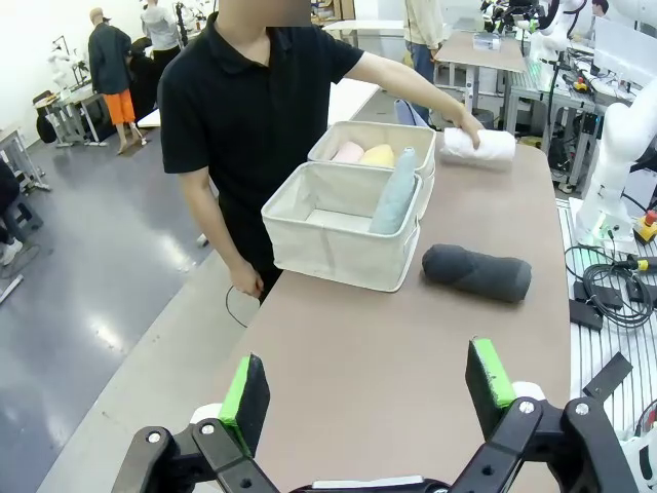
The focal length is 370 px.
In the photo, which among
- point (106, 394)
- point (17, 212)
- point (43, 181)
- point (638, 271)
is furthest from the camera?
point (43, 181)

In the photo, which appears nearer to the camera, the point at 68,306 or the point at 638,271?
the point at 638,271

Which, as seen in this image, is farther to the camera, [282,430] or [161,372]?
[161,372]

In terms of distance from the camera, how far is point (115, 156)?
3539 millimetres

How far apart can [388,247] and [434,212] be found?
0.305 m

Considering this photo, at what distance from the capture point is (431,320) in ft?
2.139

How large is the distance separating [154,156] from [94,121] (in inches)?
56.88

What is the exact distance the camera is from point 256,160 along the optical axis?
0.807m

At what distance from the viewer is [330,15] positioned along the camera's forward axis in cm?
358.3

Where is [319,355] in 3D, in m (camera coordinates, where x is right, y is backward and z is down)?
(-0.011, -0.626, 0.182)

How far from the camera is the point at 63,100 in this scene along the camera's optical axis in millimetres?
3432

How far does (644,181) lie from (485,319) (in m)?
1.984

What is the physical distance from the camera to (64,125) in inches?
149.47

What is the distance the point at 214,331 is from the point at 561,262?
1.558 m

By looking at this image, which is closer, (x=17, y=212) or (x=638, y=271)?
(x=638, y=271)

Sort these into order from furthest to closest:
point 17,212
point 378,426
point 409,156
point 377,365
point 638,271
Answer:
1. point 17,212
2. point 638,271
3. point 409,156
4. point 377,365
5. point 378,426

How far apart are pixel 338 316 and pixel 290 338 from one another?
9.8cm

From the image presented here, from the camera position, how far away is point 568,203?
108.5cm

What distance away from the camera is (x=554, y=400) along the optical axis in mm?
498

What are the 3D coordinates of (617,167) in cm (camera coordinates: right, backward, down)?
(81.2, -79.3, -23.0)

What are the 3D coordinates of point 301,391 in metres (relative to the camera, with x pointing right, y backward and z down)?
(-0.041, -0.579, 0.231)

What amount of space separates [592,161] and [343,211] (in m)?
2.180

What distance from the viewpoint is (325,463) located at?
0.486 meters
